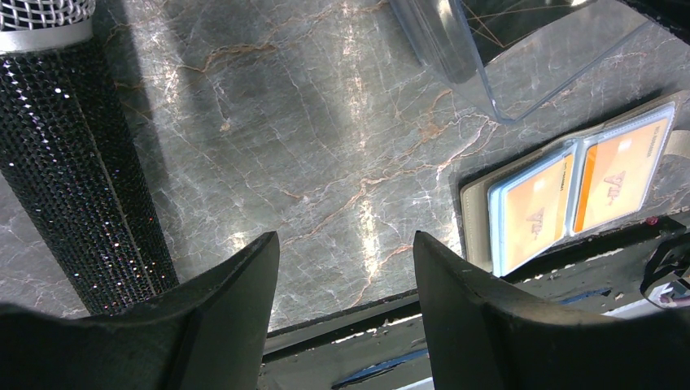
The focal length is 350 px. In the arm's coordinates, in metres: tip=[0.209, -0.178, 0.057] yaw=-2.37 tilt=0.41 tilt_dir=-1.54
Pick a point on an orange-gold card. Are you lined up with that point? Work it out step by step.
Orange-gold card: at (622, 158)
Going straight down, the gripper lands at: (319, 179)
Error right in the image ≈ 0.205 m
Error up in the image ≈ -0.009 m (measured in the arm's xy plane; from this camera angle, the point appears above the landing spot)
Image right, in the arm's axes = (cos(yaw), sin(yaw)) = (cos(-2.37), sin(-2.37)) = (-0.717, -0.697)
Image up, in the arm's axes = (-sin(yaw), cos(yaw)) = (0.697, -0.717)
Move = error right * image right + error up * image up = 0.205 * (-0.717, -0.697) + (-0.009) * (0.697, -0.717) = (-0.153, -0.136) m
Goal = tip + move = (0.209, -0.178) + (-0.153, -0.136) = (0.056, -0.314) m
Distance to move = sqrt((-0.153)^2 + (-0.136)^2) = 0.205 m
Lined up (within 0.02 m)? 0.205 >= 0.02, so no
